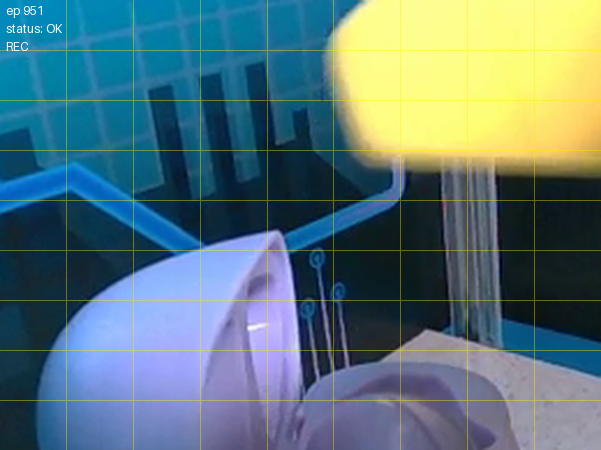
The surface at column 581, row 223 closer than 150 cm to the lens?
Yes.

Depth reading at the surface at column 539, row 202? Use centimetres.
82.6 cm.

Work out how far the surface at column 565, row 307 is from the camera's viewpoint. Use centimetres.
84.4 cm.

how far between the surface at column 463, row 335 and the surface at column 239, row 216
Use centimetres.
31.7 cm.

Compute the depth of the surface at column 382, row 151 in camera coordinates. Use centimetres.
9.9 cm.

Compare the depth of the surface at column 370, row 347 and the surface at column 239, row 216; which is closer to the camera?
The surface at column 239, row 216.

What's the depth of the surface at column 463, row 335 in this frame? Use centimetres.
89.6 cm.

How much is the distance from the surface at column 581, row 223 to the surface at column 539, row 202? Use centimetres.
4.5 cm.

